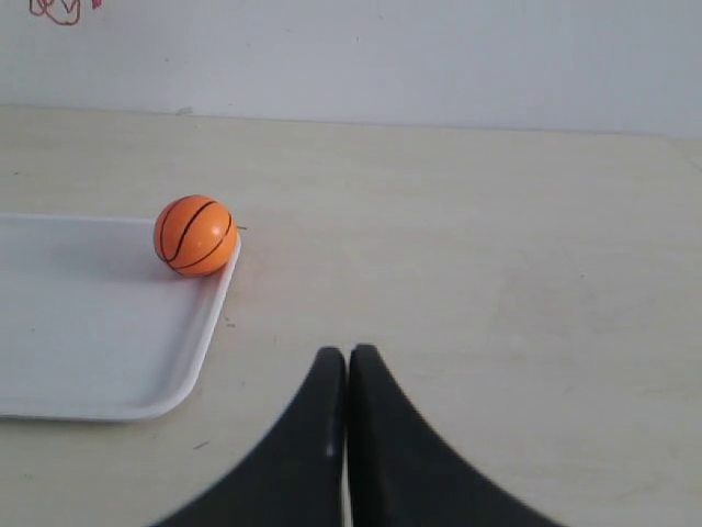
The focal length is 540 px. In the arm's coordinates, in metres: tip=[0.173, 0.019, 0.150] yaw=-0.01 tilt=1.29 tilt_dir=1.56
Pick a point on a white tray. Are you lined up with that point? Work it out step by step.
White tray: at (98, 406)
Going straight down, the gripper lands: below the picture
Gap right in the picture ≈ -0.143 m
Gap up in the picture ≈ 0.123 m
Picture right, in the arm's axes = (cos(yaw), sin(yaw)) = (cos(-0.01), sin(-0.01)) = (1.000, -0.010)
Picture up, in the arm's axes = (-sin(yaw), cos(yaw)) = (0.010, 1.000)
Move = gap right × picture right + gap up × picture up = -0.143 × (1.000, -0.010) + 0.123 × (0.010, 1.000) = (-0.142, 0.124) m
Goal = tip + move = (0.173, 0.019) + (-0.142, 0.124) = (0.031, 0.143) m
Distance to move = √((-0.142)² + 0.124²) = 0.189 m
Lined up (within 0.02 m)? 0.189 ≥ 0.02, so no
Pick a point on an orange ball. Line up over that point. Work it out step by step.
Orange ball: at (195, 235)
Going straight down, the gripper lands: below the picture
Gap right in the picture ≈ -0.104 m
Gap up in the picture ≈ 0.233 m
Picture right, in the arm's axes = (cos(yaw), sin(yaw)) = (cos(-0.01), sin(-0.01)) = (1.000, -0.010)
Picture up, in the arm's axes = (-sin(yaw), cos(yaw)) = (0.010, 1.000)
Move = gap right × picture right + gap up × picture up = -0.104 × (1.000, -0.010) + 0.233 × (0.010, 1.000) = (-0.102, 0.234) m
Goal = tip + move = (0.173, 0.019) + (-0.102, 0.234) = (0.071, 0.253) m
Distance to move = √((-0.102)² + 0.234²) = 0.255 m
Lined up before moving (within 0.02 m)? 0.255 ≥ 0.02, so no
